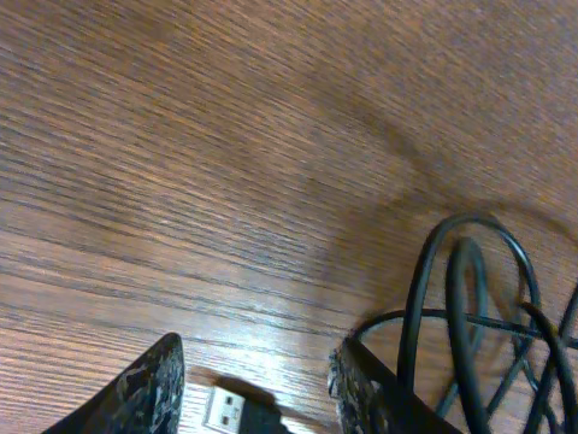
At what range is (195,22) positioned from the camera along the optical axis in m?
0.097

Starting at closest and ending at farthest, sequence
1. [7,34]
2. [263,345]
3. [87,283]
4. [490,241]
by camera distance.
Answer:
[7,34]
[87,283]
[263,345]
[490,241]

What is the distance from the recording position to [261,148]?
0.368 feet

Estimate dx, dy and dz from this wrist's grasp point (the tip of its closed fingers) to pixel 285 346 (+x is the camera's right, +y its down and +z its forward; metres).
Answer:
(0.005, 0.011, 0.040)

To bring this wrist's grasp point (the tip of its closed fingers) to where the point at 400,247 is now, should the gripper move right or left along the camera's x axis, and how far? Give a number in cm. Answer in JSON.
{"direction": "right", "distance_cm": 4.4}

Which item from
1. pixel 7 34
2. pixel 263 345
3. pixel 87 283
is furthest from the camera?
pixel 263 345

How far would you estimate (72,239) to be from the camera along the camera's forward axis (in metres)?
0.102

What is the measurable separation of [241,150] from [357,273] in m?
0.059

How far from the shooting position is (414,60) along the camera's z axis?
0.120 meters

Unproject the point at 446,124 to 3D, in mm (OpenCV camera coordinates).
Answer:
(51, -30, 130)

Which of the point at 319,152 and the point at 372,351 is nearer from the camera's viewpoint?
the point at 319,152

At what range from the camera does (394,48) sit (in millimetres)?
117

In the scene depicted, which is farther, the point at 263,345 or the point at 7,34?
the point at 263,345

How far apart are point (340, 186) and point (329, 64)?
36 millimetres

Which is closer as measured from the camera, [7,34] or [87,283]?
[7,34]

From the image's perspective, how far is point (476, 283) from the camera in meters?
0.155

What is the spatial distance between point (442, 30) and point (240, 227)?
0.280ft

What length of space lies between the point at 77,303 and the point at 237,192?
55 mm

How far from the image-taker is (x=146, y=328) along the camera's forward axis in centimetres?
11.6

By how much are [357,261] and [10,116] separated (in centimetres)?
10.7

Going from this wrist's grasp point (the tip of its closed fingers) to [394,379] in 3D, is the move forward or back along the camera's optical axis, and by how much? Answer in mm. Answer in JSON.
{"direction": "back", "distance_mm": 23}

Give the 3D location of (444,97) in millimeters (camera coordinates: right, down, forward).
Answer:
(50, -38, 127)

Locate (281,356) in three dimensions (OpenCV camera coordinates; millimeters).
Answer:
(-3, 48, 135)

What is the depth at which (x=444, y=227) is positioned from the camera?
0.142 meters

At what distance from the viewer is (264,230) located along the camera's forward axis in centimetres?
12.0

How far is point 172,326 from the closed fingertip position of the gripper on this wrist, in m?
0.038

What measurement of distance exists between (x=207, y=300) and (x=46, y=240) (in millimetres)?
48
